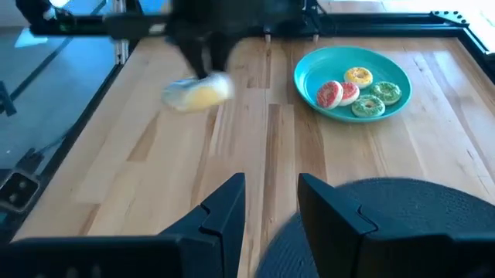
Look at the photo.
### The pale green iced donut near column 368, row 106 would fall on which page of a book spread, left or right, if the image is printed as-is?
right

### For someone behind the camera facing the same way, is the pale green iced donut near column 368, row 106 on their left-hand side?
no

